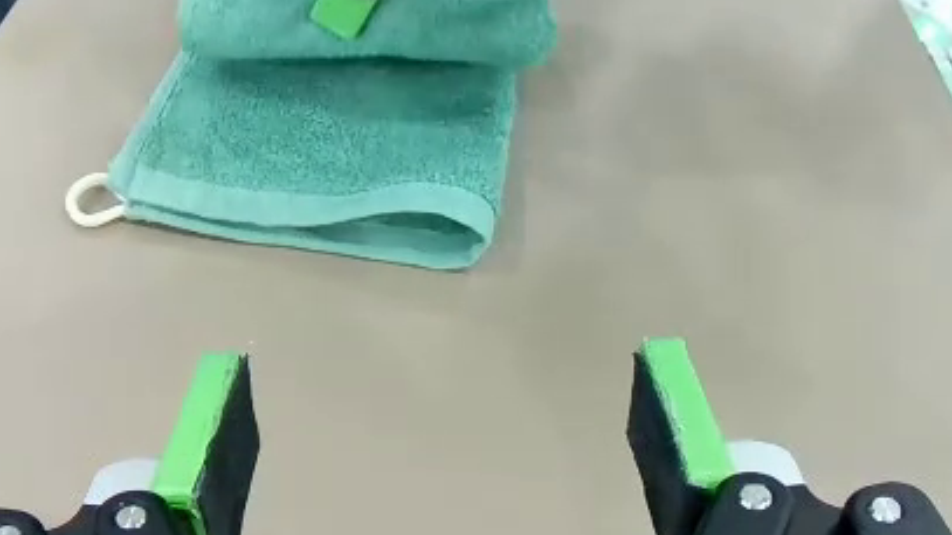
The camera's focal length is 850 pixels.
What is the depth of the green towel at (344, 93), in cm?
43.7
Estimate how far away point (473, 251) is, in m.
0.368
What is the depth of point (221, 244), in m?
0.360
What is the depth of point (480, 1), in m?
0.391
